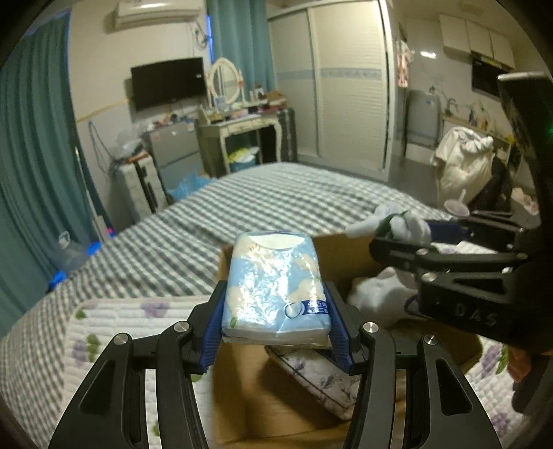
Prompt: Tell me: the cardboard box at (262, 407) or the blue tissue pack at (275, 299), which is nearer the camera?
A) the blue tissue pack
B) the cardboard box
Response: A)

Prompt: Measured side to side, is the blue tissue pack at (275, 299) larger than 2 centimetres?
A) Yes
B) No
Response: A)

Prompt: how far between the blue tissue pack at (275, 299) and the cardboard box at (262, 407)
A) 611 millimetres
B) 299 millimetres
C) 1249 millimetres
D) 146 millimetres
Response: D)

